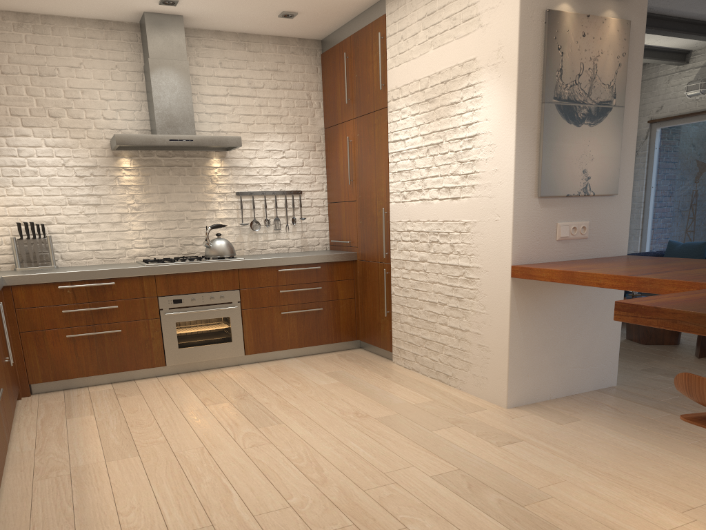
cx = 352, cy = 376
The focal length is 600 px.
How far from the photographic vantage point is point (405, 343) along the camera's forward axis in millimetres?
4954

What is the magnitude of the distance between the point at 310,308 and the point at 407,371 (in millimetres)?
1143

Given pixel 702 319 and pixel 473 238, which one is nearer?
pixel 702 319

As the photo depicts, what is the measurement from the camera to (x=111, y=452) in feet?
11.2

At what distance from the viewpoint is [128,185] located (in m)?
5.11

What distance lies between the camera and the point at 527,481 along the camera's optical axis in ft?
9.38

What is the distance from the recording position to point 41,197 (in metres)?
4.85

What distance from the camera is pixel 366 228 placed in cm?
527

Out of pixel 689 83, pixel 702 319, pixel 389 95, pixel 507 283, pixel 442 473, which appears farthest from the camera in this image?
pixel 689 83

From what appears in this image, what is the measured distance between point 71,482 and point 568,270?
9.30ft

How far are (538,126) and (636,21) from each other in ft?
3.18

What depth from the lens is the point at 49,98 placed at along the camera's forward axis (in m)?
4.73

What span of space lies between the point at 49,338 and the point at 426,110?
3245 mm

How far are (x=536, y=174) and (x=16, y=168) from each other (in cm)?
394

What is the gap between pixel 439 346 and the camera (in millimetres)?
4499

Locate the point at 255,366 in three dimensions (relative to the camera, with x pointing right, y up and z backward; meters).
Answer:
(-0.86, 0.10, -5.27)

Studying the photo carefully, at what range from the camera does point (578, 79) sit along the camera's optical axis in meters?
3.54

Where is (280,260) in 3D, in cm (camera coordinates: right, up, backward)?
(-62, 101, -520)

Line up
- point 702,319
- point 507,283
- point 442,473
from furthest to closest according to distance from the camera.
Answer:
point 507,283 > point 442,473 > point 702,319

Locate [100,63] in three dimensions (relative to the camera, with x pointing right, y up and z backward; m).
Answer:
(-2.03, 2.52, -4.83)

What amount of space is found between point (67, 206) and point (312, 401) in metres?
2.70
